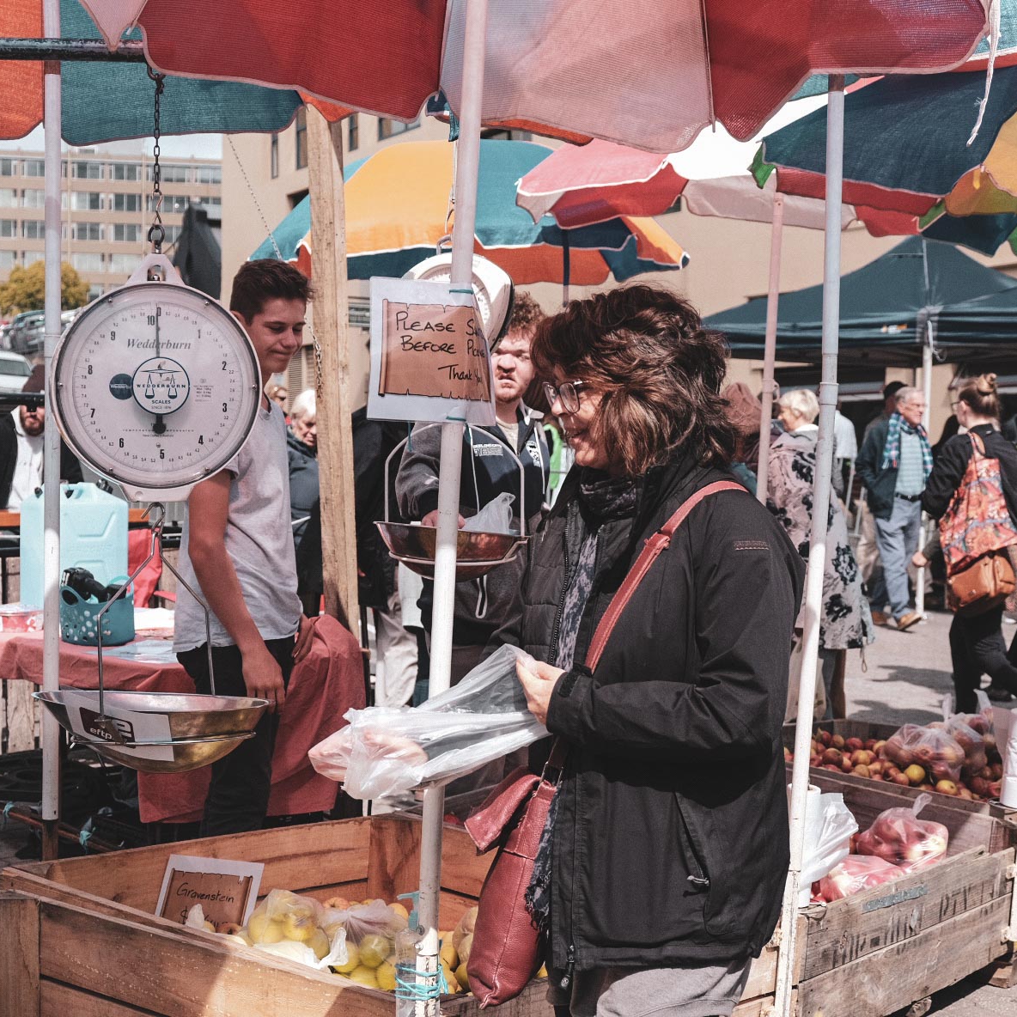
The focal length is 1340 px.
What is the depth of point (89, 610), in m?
4.66
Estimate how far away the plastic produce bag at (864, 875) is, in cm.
421.1
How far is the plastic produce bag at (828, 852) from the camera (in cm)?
384.6
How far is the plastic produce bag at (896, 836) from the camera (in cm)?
455.9
